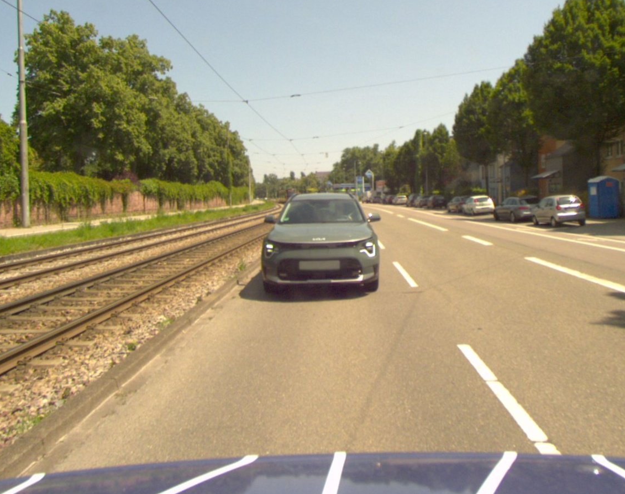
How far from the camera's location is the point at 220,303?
7.91 m

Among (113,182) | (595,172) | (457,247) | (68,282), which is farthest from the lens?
(113,182)

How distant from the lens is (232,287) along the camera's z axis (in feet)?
29.8

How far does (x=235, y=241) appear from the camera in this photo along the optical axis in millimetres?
19672

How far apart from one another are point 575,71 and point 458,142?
24.4 metres

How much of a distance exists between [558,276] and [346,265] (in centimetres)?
458

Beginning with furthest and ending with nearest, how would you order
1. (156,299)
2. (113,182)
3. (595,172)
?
(113,182) → (595,172) → (156,299)

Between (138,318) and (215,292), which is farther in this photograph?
(215,292)

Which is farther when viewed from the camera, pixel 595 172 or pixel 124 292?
pixel 595 172

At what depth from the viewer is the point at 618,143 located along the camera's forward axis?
2865 centimetres

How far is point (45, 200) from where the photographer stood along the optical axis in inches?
1025

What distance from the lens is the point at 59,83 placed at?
125 feet

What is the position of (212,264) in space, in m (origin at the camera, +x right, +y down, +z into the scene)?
(-2.34, 0.37, 12.31)

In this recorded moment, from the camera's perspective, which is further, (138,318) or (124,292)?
(124,292)

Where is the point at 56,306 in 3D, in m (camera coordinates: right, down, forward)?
(-4.04, 0.91, 8.38)

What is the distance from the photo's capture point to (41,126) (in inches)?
1554

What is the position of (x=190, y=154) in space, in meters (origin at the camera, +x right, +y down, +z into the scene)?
(-14.19, -11.06, 59.97)

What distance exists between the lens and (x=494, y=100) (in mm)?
39872

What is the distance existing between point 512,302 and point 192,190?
50241 millimetres

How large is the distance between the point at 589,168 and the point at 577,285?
30.0 metres

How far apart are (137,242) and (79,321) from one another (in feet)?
39.7

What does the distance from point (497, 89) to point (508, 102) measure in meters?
1.78

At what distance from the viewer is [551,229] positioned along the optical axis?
23.1 meters
